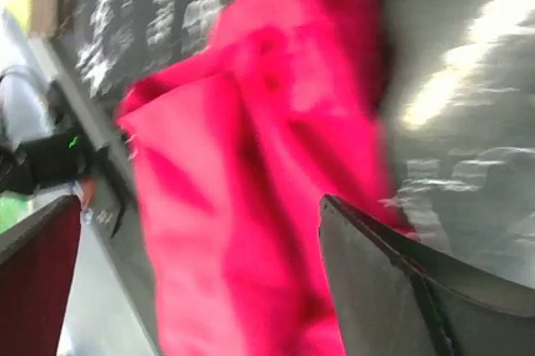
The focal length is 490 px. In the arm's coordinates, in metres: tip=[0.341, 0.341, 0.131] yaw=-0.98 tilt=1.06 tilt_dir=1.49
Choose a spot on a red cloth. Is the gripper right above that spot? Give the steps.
Red cloth: pixel (260, 126)
Spot straight below the gripper: (421, 135)
Error right in the picture ≈ -0.074 m
Error up in the picture ≈ -0.007 m
Picture right, in the arm's axes = (cos(yaw), sin(yaw)) = (cos(-0.98), sin(-0.98)) = (0.557, -0.830)
Picture up, in the arm's axes = (-sin(yaw), cos(yaw)) = (0.830, 0.557)
Move = error right × picture right + error up × picture up = -0.074 × (0.557, -0.830) + (-0.007) × (0.830, 0.557) = (-0.047, 0.058) m
Target = tip + move = (0.341, 0.341) + (-0.047, 0.058) = (0.294, 0.399) m
Distance to move = √((-0.047)² + 0.058²) = 0.075 m
Lined up (within 0.02 m)? 0.075 ≥ 0.02, so no
